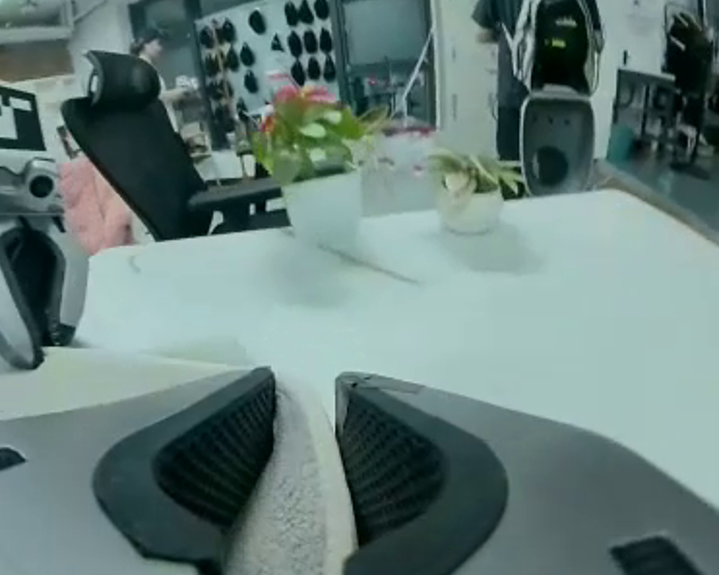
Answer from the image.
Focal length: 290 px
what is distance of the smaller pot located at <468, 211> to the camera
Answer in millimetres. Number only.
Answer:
248
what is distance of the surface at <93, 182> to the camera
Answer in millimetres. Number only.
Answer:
883
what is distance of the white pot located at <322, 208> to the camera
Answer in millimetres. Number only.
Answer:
240
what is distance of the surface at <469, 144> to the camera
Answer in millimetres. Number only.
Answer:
2159
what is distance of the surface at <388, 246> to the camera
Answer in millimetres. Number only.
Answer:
263
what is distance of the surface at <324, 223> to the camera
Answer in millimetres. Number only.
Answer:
251
